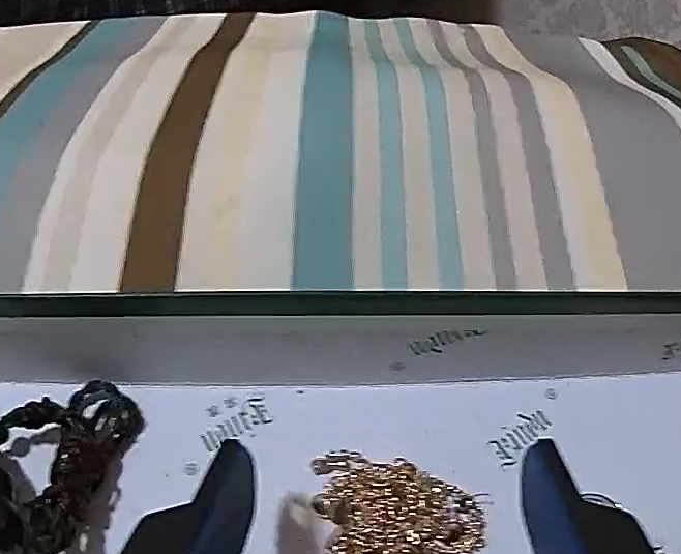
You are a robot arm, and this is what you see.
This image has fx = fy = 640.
Find the distance between pixel 566,143 and the camera. Reply in plain English.
Relative to the camera, pixel 566,143 sits at a depth of 21.4 centimeters.

I want the one farther from the camera, pixel 580,394 or pixel 670,178. Reply in plain English.
Comparing pixel 580,394 with pixel 670,178, the object at greater depth is pixel 670,178.

Compare the depth of pixel 345,119 and pixel 116,236. Which is farther? Reply in plain English.
Of the two, pixel 345,119 and pixel 116,236, the farther is pixel 345,119.

Given 30 centimeters, is pixel 389,531 nearer the camera than that? True or false?
true

Looking at this photo, what's the depth of pixel 388,119? Reply in plain English.
Pixel 388,119 is at a depth of 21.4 centimeters.

